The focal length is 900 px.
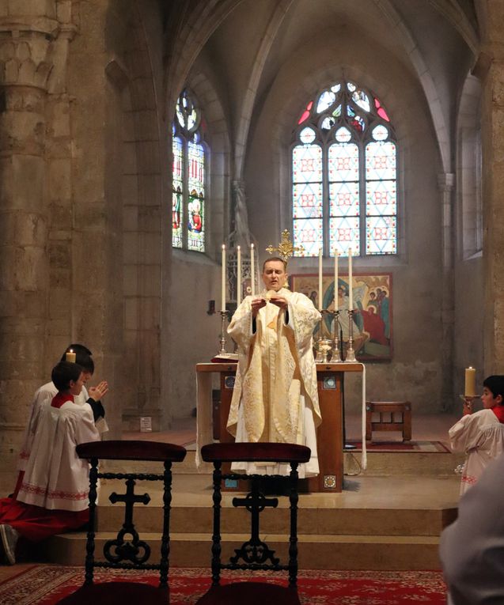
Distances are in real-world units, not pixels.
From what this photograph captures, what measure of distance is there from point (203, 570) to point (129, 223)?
8.92 meters

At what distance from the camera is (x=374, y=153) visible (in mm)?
19672

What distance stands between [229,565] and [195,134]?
14279 mm

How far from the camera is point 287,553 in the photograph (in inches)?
262

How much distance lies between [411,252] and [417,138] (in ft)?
7.98

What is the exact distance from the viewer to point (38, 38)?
9.41 meters

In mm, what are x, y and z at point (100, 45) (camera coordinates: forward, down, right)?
(9734, -2778, -1641)

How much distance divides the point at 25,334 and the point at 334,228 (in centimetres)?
1128

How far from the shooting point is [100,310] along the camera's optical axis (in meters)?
9.55

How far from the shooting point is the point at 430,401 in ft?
60.8

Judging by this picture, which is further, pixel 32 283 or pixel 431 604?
pixel 32 283

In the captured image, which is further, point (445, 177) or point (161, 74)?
point (445, 177)

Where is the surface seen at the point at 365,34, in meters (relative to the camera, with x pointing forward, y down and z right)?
(19.34, -5.76, 2.45)

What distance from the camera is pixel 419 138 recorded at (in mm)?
19172

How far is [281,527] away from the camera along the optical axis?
7078 mm

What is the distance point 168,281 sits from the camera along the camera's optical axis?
1493cm

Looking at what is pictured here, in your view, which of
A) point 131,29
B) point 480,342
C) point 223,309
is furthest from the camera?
point 480,342

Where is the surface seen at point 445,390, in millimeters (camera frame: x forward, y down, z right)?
(18516, 1804, 3966)

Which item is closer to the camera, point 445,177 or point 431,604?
point 431,604

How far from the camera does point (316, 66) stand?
64.4ft

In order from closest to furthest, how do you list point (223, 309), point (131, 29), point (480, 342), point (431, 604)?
point (431, 604), point (223, 309), point (131, 29), point (480, 342)

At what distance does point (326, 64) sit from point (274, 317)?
1301 centimetres

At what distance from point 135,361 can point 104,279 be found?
507 cm
